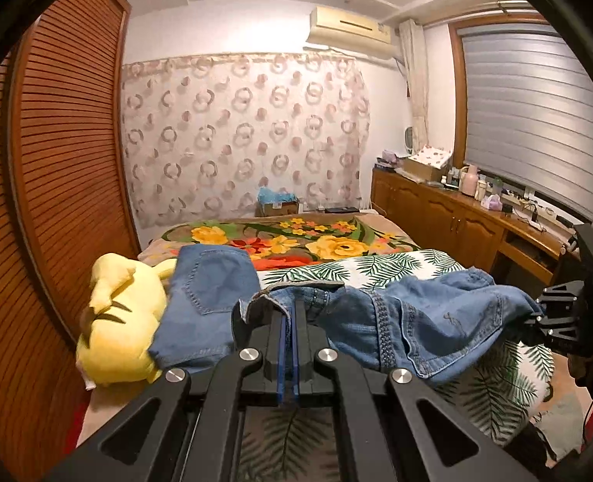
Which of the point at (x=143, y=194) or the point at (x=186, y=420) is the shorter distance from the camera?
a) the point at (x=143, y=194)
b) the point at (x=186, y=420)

b) the point at (x=186, y=420)

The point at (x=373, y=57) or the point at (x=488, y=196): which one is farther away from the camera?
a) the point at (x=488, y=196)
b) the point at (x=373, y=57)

b) the point at (x=373, y=57)

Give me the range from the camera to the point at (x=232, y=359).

0.2 ft

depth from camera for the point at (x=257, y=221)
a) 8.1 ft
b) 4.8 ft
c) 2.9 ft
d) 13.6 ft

b) 4.8 ft

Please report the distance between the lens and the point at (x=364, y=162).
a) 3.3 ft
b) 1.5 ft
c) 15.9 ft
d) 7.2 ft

d) 7.2 ft

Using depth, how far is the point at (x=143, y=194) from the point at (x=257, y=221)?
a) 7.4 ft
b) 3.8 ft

b) 3.8 ft

